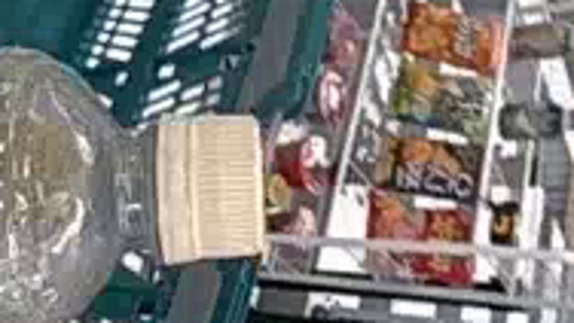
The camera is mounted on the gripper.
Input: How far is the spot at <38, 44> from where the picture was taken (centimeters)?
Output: 52.0 cm
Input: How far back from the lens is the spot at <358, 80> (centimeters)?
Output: 140.6 cm
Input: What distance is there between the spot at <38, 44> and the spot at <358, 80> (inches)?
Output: 37.5 in
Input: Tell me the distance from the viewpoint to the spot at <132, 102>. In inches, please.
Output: 18.1 in
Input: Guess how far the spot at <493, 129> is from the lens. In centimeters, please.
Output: 124.1 cm
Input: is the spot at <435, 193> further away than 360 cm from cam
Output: No
